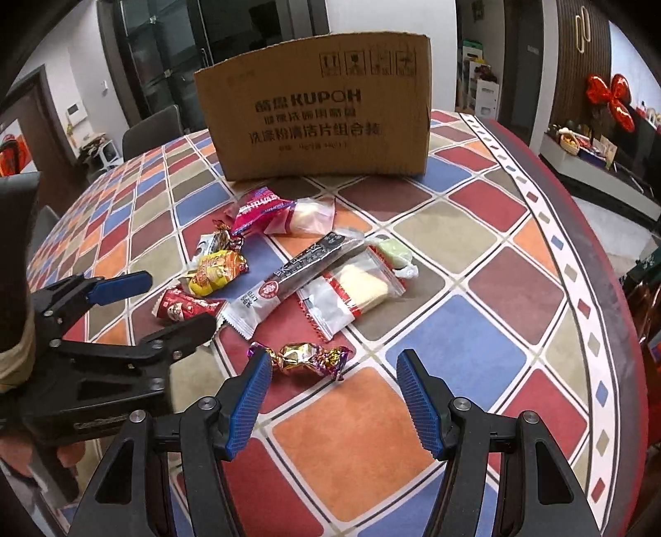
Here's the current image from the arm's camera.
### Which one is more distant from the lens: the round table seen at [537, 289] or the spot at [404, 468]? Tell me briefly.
That would be the round table seen at [537, 289].

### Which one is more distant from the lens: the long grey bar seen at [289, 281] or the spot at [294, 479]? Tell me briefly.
That would be the long grey bar seen at [289, 281].

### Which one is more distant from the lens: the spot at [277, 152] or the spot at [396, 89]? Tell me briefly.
That would be the spot at [277, 152].

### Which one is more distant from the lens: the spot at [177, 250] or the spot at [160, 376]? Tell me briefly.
That would be the spot at [177, 250].

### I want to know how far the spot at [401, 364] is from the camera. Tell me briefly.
About 10.9 centimeters.

